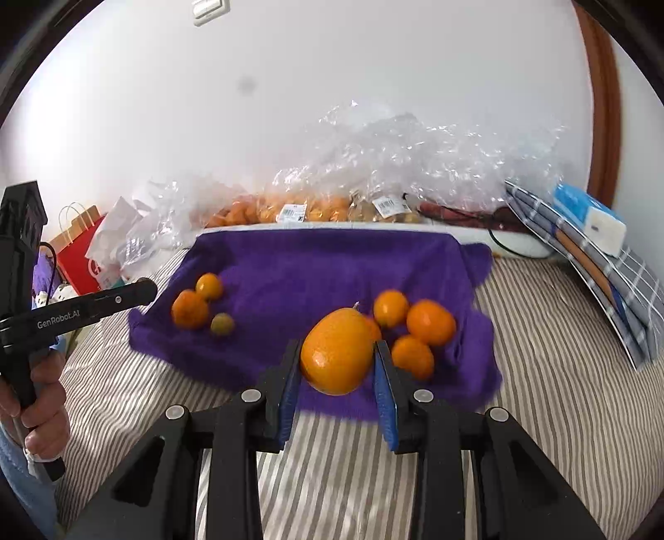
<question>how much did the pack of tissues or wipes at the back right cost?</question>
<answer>can't tell from the photo</answer>
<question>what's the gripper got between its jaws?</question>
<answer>it looks like it's holding a large, smooth orange-yellow fruit.</answer>
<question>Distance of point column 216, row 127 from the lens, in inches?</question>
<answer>16.6 inches</answer>
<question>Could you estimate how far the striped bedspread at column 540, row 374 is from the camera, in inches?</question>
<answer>6.3 inches</answer>
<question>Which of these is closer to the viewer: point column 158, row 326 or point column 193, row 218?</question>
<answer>point column 158, row 326</answer>
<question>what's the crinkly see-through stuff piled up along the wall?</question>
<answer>it's clear plastic bags, some with orange fruit inside.</answer>
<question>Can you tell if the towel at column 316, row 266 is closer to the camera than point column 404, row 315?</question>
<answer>no</answer>
